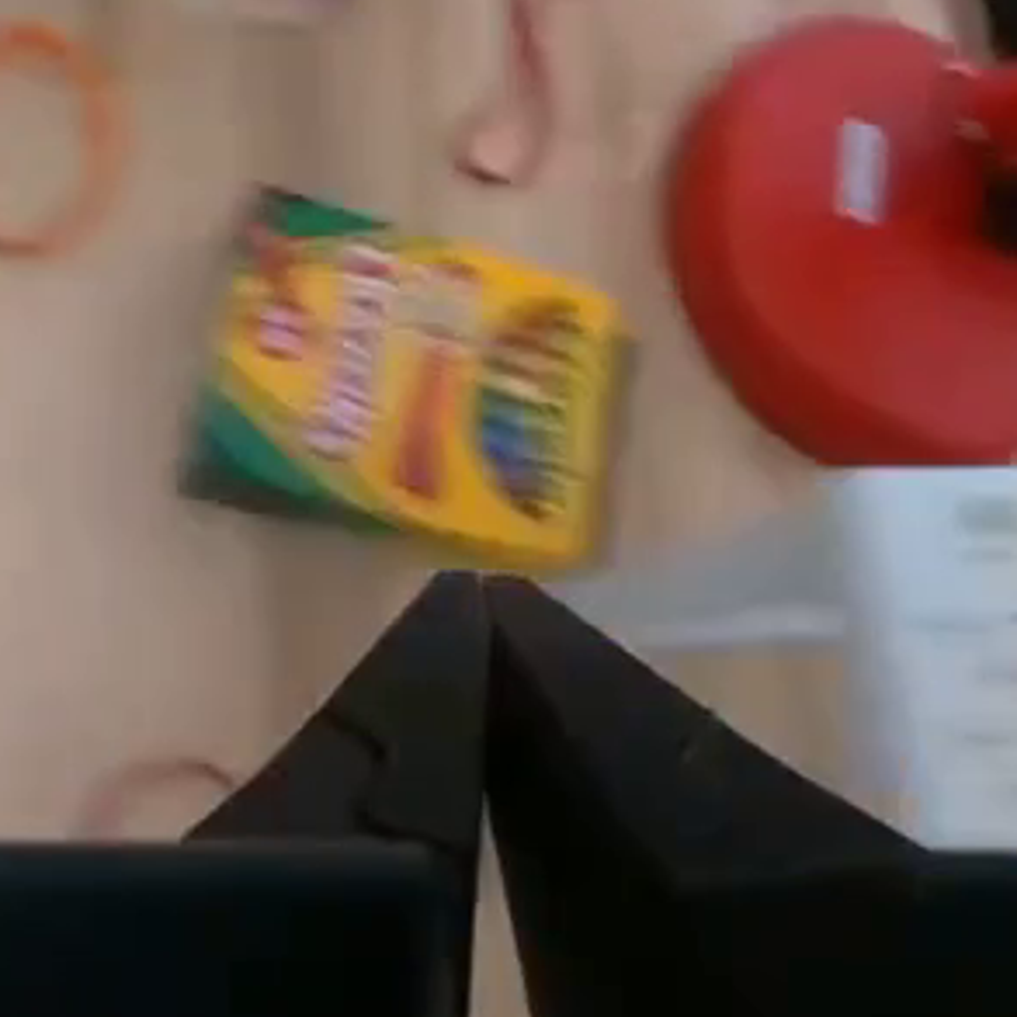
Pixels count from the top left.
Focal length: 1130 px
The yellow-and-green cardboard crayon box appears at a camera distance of 26.9 centimetres.
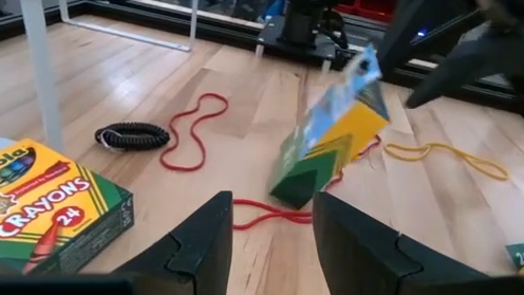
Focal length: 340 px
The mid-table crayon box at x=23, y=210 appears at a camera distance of 18.4 centimetres.
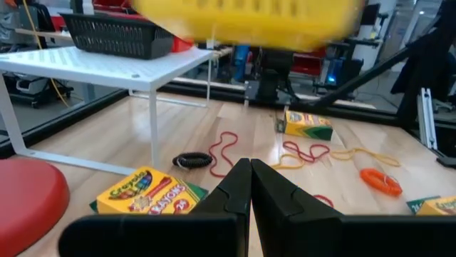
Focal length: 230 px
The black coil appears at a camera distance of 35.2 centimetres.
